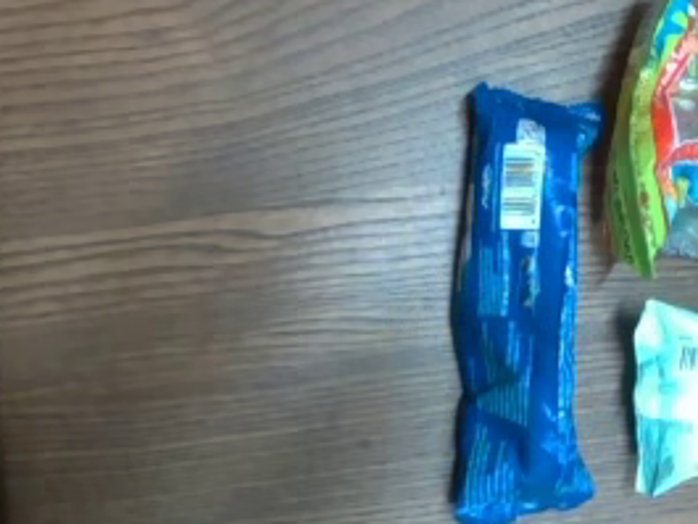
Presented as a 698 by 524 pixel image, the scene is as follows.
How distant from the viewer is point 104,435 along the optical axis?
38.4 centimetres

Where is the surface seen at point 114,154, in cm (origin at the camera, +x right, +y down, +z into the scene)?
(-10.4, -4.9, 38.5)

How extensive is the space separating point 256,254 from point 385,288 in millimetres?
60

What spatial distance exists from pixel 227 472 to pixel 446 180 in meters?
0.162

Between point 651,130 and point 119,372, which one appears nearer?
point 651,130

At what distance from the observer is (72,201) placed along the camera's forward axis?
1.262 feet

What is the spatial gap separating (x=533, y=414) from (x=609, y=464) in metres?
0.066

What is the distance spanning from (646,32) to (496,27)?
0.067 m

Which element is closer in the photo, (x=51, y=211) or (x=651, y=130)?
(x=651, y=130)

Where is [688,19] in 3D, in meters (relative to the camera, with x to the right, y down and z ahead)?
(0.147, -0.105, 0.359)

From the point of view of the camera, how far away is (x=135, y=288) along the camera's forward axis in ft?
1.262

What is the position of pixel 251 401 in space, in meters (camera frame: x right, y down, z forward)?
(-0.043, 0.061, 0.385)

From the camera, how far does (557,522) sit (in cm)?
38.6

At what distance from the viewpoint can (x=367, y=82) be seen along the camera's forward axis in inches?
15.24

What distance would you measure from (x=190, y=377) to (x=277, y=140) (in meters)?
0.112

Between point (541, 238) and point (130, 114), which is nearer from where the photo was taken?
point (541, 238)

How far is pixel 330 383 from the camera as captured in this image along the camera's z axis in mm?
385

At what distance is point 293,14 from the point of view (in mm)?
387

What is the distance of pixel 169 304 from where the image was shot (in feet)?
1.263

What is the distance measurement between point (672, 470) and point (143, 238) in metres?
0.250

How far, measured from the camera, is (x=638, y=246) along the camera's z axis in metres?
0.353
